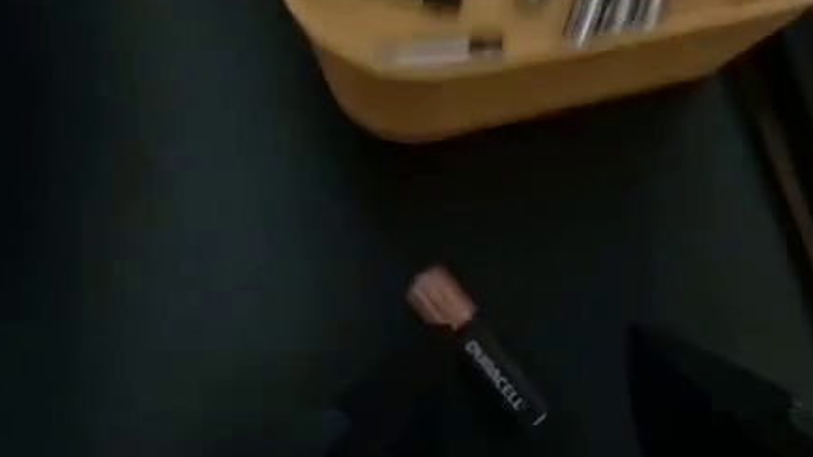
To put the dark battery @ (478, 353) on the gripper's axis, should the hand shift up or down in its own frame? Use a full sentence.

In the end effector's frame, pointing straight at the dark battery @ (478, 353) requires the gripper to move down.

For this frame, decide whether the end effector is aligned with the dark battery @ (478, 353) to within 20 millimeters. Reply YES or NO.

NO

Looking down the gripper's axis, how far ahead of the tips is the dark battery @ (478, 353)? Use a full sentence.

Measured along the approach axis, the fingertips are short of the dark battery @ (478, 353) by 58 millimeters.

